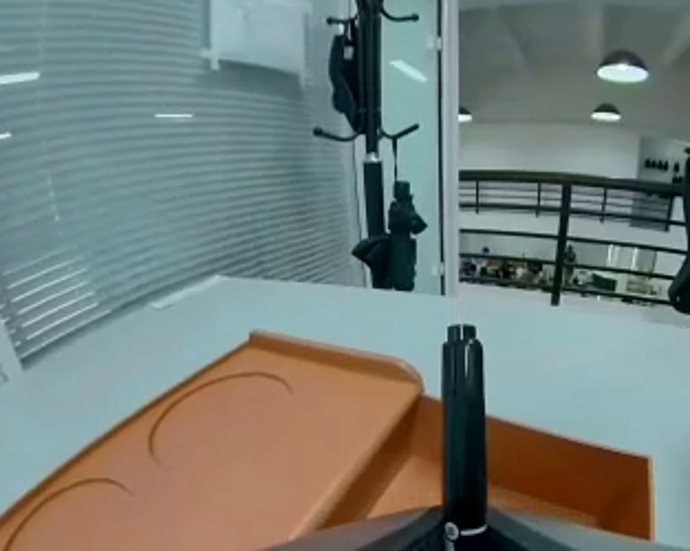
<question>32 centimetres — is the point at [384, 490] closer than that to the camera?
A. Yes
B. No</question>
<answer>A</answer>
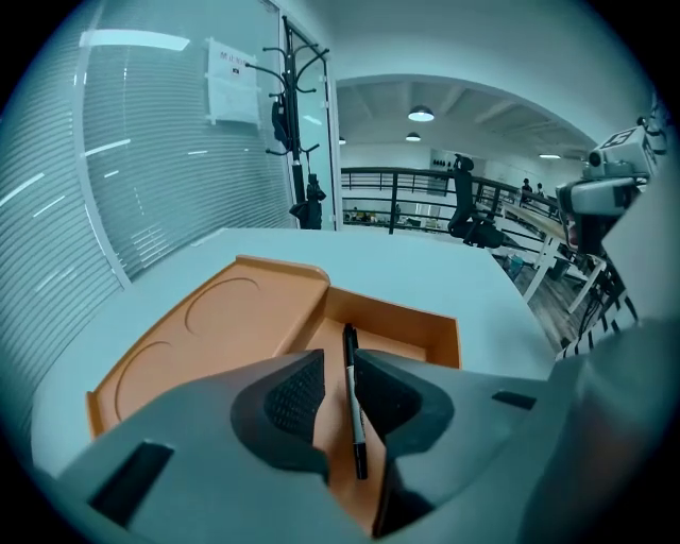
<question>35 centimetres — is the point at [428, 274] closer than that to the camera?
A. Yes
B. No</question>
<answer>A</answer>
